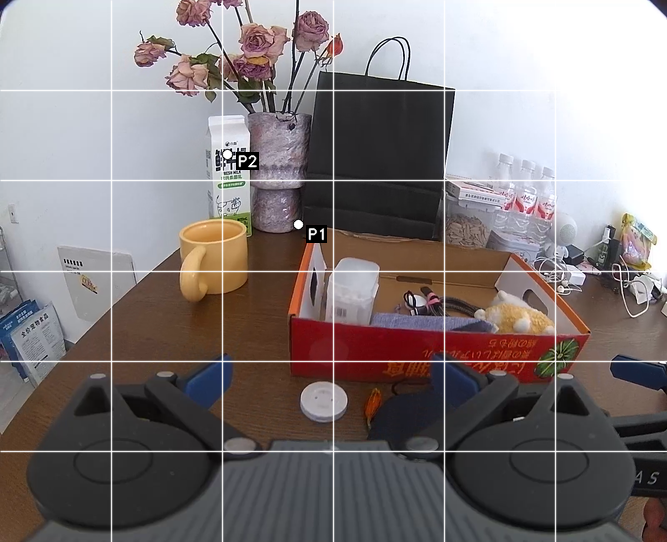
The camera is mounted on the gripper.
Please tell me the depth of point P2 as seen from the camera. 497 millimetres
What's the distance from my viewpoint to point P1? 636 millimetres
